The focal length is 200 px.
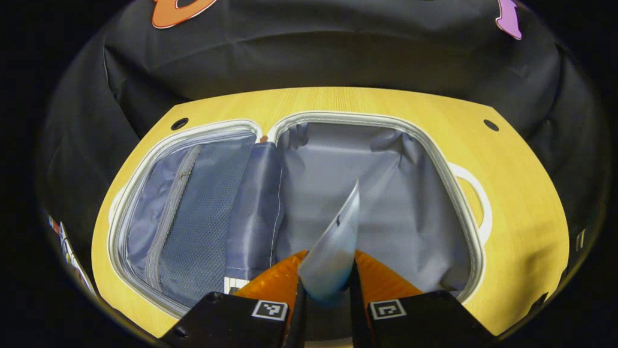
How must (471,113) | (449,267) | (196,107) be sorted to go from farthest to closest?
(196,107) > (471,113) > (449,267)

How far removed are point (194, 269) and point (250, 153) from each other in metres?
0.154

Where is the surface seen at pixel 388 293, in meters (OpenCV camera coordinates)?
(0.038, 0.070, 0.074)

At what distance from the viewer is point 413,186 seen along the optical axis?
21.4cm

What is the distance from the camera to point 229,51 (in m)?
0.356

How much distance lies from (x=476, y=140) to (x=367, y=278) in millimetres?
403

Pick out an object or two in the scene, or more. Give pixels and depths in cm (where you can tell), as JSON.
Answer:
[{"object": "white carry handle", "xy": [479, 201], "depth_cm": 19.5}, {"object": "small white-rimmed suitcase", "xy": [369, 152], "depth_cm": 26.6}, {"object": "silvery-blue skin care sachet", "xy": [333, 248]}]

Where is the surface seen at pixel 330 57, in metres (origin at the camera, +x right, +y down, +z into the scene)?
(0.042, -0.314, 0.370)

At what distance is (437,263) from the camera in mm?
141

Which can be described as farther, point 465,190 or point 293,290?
point 465,190

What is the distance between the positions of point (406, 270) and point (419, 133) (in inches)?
7.43

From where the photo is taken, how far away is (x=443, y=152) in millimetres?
267

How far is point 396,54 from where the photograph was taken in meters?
0.333

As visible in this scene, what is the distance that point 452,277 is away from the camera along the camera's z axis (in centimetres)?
11.8

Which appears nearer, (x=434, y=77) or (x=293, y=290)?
(x=293, y=290)

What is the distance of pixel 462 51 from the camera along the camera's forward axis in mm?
262

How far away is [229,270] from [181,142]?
0.226m

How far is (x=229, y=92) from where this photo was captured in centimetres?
46.6
